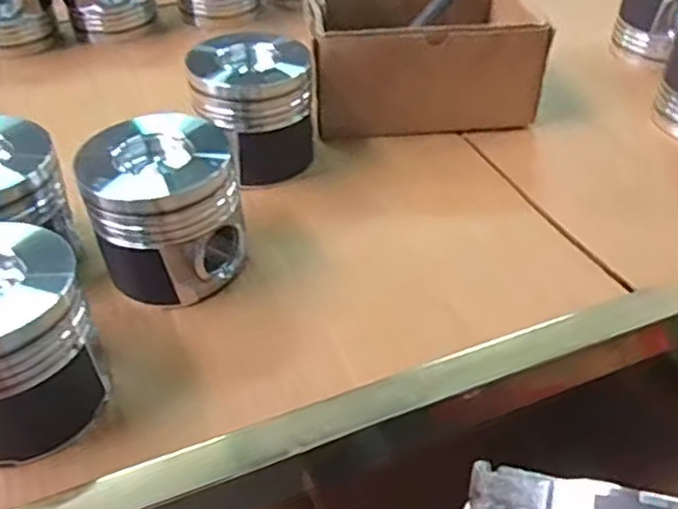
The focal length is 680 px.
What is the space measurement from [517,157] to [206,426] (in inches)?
14.01

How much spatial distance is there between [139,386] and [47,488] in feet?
0.25

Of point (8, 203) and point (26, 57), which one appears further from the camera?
point (26, 57)

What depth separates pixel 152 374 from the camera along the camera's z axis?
410 mm

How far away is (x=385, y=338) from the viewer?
1.369 feet

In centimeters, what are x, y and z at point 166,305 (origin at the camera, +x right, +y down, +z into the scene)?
(-11.2, 3.3, 45.0)

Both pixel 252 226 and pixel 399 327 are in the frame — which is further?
pixel 252 226

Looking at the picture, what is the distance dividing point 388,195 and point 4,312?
287 millimetres

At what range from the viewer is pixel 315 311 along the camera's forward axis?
1.425ft

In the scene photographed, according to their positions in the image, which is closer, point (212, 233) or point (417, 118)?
point (212, 233)

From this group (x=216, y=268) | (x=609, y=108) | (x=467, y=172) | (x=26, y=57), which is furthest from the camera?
(x=26, y=57)

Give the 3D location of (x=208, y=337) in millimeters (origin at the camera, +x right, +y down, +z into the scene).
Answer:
(-82, 52, 431)

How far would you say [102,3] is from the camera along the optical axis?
2.382ft

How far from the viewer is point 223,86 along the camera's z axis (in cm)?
50.7

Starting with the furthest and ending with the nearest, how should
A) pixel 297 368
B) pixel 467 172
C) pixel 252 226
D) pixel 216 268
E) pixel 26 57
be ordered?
pixel 26 57, pixel 467 172, pixel 252 226, pixel 216 268, pixel 297 368

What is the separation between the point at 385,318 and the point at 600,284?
0.15 m

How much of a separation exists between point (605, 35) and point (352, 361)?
552mm

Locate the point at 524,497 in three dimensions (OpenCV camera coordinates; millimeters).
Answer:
(54, 70, 193)

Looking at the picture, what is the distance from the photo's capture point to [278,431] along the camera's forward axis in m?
0.33

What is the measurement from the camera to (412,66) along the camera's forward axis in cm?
57.2

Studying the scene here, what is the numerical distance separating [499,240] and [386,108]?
164 millimetres

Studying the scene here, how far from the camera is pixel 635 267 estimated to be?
0.46m

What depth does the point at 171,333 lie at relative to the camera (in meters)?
0.43
